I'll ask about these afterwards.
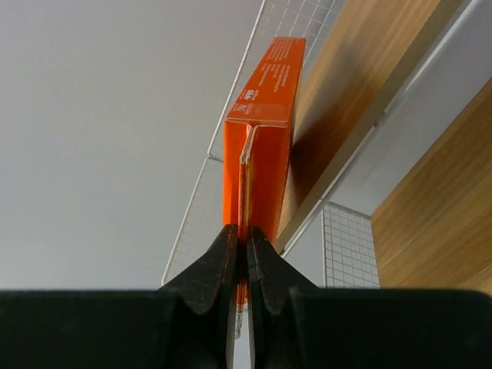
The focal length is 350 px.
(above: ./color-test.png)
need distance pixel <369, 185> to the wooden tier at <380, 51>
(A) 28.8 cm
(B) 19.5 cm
A
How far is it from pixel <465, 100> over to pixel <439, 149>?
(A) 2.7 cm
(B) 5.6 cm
B
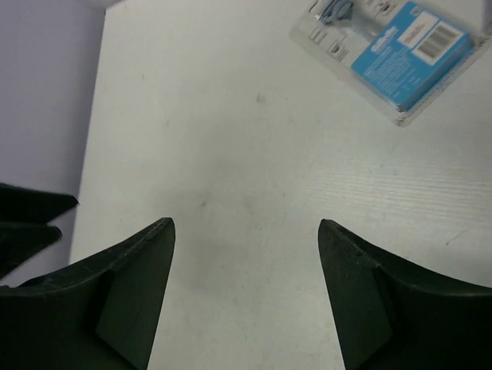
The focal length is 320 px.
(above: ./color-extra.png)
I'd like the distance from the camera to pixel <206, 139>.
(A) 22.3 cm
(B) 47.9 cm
B
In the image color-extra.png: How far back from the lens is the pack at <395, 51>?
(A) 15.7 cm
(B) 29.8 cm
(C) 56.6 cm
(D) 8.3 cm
B
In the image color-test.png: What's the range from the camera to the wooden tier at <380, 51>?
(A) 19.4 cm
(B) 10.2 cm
A
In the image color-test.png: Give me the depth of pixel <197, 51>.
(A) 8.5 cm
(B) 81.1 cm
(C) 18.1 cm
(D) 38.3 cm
D
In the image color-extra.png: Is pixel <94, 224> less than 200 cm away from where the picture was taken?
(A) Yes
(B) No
A
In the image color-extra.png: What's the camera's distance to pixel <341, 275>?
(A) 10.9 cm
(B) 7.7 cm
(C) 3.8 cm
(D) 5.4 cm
A
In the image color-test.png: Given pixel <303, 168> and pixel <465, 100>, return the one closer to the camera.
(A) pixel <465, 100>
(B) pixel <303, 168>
B
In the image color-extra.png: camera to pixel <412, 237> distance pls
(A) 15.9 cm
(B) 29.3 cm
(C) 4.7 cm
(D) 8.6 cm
B
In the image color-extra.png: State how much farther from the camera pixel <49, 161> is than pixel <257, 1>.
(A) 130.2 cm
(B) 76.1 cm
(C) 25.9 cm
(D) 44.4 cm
C
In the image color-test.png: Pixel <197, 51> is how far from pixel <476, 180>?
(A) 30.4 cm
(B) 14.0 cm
A
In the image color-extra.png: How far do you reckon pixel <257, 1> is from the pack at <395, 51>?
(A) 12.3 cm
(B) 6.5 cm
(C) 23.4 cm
C
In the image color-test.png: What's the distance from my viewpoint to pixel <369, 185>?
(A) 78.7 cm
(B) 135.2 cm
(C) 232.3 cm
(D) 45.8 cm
D
